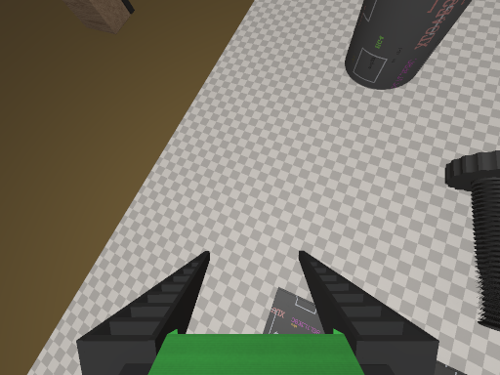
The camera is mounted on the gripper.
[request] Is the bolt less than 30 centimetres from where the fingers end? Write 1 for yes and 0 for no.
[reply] 1
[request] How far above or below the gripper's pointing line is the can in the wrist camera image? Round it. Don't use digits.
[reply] up eighteen centimetres
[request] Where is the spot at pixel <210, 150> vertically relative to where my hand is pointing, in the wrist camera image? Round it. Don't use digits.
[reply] up nine centimetres
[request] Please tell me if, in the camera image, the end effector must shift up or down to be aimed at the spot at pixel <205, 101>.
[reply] up
